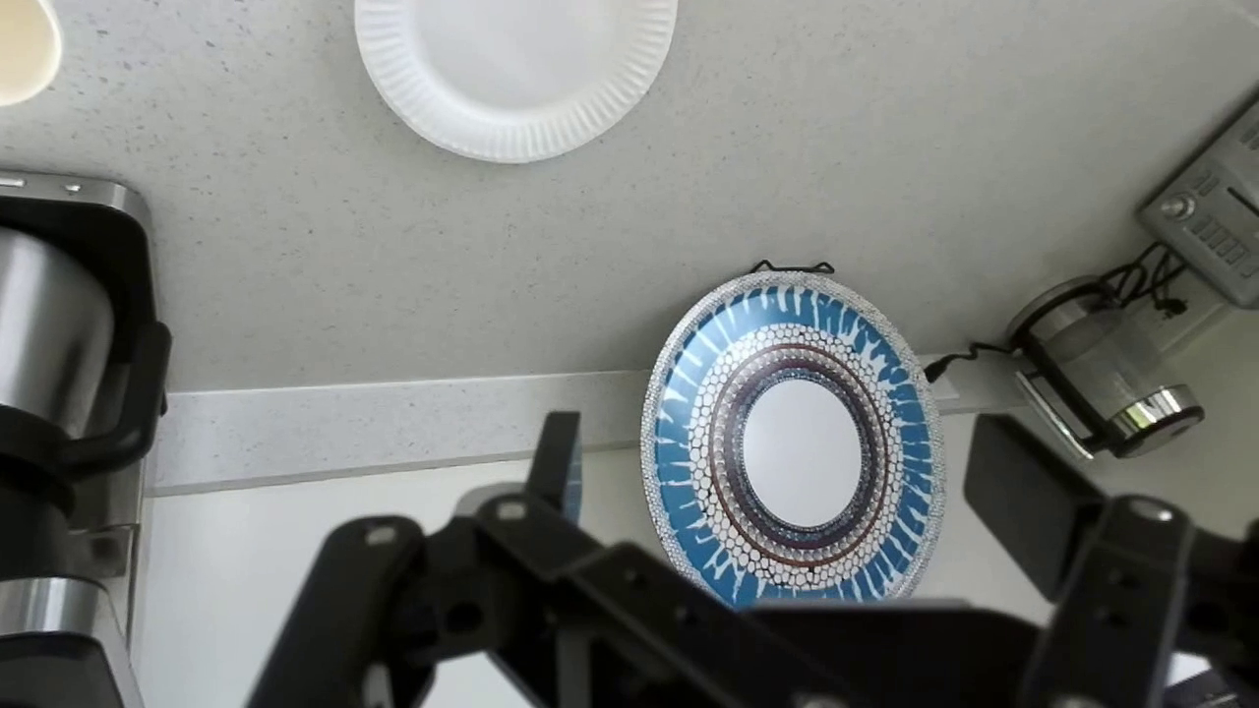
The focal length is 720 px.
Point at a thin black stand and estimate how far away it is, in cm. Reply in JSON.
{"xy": [793, 265], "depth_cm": 84.1}
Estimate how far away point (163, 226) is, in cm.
55.1
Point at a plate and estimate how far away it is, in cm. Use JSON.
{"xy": [516, 69], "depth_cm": 53.9}
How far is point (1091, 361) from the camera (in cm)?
105.6
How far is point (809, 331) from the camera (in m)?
0.848
